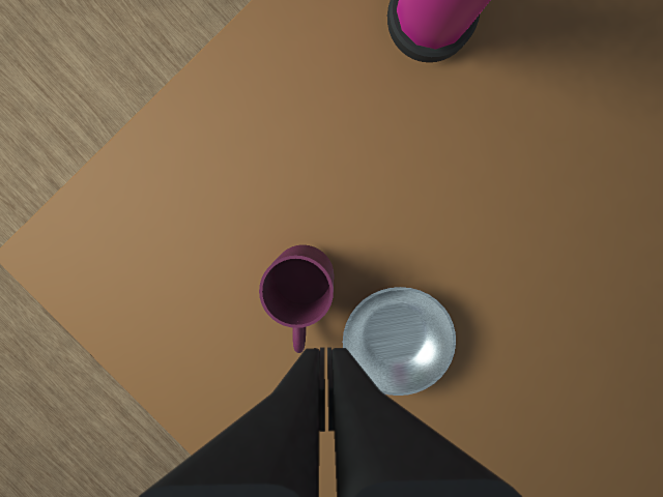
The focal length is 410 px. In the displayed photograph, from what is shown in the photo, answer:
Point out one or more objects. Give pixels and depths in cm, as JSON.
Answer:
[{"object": "bowl", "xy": [401, 340], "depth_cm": 46.2}, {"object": "mug", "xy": [297, 290], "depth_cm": 45.6}]

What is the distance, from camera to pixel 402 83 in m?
0.429

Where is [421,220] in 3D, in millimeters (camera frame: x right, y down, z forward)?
(98, -31, 448)

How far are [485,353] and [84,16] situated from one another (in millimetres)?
1437

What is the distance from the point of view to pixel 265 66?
0.429 meters

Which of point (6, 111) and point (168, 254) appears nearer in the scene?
point (168, 254)

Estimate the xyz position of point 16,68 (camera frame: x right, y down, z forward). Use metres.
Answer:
(-0.960, -0.547, 1.241)

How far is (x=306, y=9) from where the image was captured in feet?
1.380

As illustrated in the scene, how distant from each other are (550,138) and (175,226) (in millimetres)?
417

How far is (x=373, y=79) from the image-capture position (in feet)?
1.407

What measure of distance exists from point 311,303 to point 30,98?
4.310 feet

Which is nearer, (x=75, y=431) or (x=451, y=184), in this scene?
(x=451, y=184)

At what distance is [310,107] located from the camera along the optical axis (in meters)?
0.433

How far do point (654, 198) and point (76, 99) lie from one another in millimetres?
1448

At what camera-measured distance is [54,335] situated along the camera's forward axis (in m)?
1.352

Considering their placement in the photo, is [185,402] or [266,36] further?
[185,402]

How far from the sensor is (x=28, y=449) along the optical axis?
140.8 centimetres

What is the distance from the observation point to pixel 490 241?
450 mm
